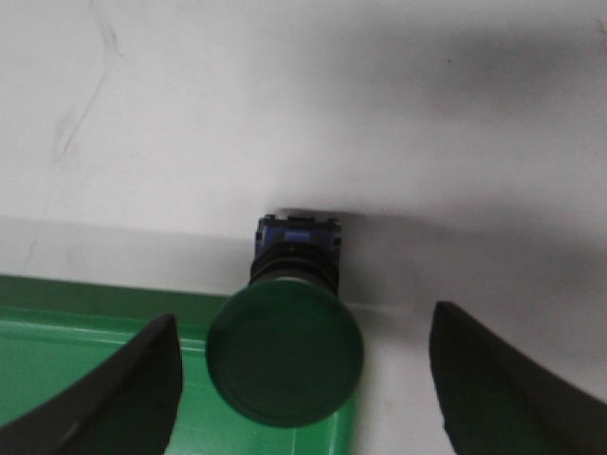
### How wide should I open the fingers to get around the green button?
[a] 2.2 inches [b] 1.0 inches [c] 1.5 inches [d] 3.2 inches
c

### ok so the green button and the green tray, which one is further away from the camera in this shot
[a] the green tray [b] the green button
a

